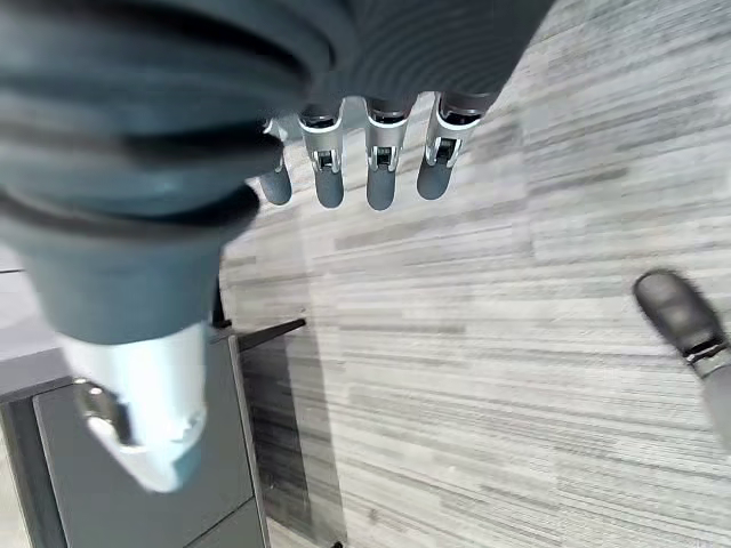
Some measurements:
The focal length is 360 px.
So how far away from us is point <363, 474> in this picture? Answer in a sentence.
Looking through the camera, point <363, 474> is about 34.5 inches away.

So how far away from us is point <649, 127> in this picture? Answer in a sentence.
Looking through the camera, point <649, 127> is about 18.5 inches away.

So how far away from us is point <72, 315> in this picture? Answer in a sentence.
Looking through the camera, point <72, 315> is about 2.6 inches away.

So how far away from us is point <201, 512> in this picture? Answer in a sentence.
Looking through the camera, point <201, 512> is about 25.3 inches away.

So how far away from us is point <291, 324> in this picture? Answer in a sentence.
Looking through the camera, point <291, 324> is about 35.2 inches away.

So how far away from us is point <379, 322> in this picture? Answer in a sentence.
Looking through the camera, point <379, 322> is about 31.0 inches away.

